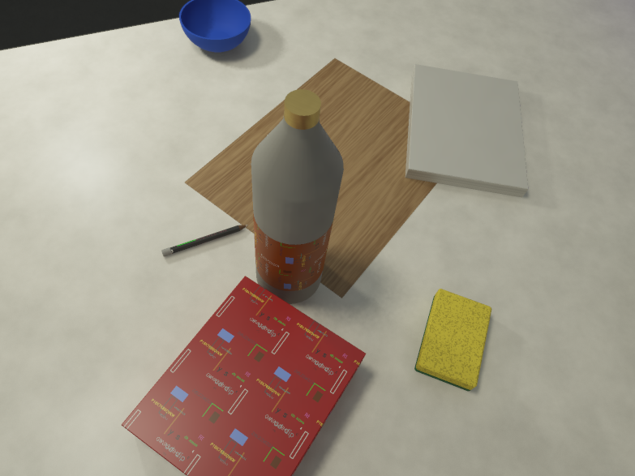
**From this vantage point, how far off is the bottle at x=294, y=199?**
449 millimeters.

**Camera distance of the bowl at x=215, y=22?**
909 millimeters.

**Which is farther from the spot the photo was taken from, the box at x=246, y=392 or the sponge at x=454, y=340?**
The sponge.

**Identify the one closer to the camera: pixel x=250, y=413 or pixel x=465, y=352.**
Pixel x=250, y=413.

**From where this photo was taken, how far away is pixel x=495, y=138?**
803 millimeters.

